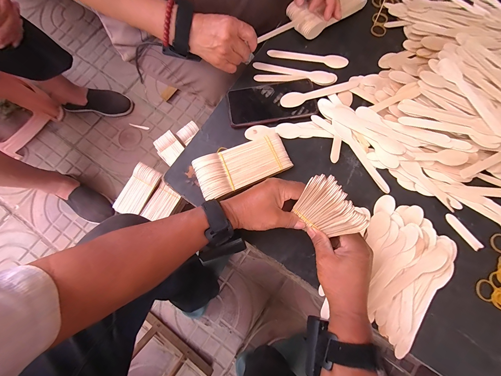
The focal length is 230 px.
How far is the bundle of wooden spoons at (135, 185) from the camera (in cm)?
66.1
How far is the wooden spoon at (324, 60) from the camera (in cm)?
44.4
